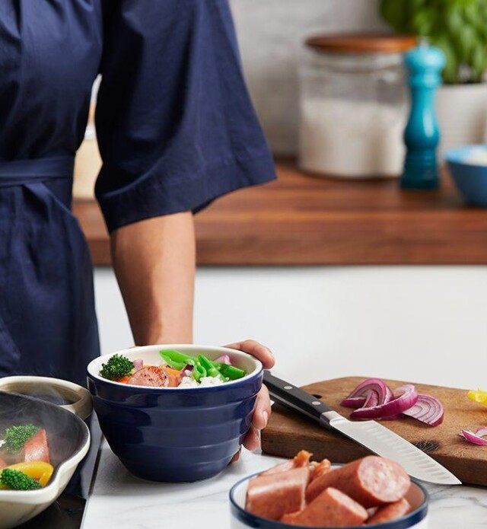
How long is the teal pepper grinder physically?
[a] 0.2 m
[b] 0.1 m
a
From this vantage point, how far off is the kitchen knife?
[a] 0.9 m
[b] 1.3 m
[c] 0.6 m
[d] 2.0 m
b
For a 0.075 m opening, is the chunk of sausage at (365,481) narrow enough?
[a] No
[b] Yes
b
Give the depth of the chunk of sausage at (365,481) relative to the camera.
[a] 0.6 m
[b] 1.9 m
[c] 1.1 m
c
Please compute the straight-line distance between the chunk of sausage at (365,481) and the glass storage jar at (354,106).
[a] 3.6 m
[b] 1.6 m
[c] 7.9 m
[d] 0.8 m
b
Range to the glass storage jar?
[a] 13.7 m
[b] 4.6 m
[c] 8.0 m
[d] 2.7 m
d
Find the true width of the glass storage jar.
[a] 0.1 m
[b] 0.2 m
b
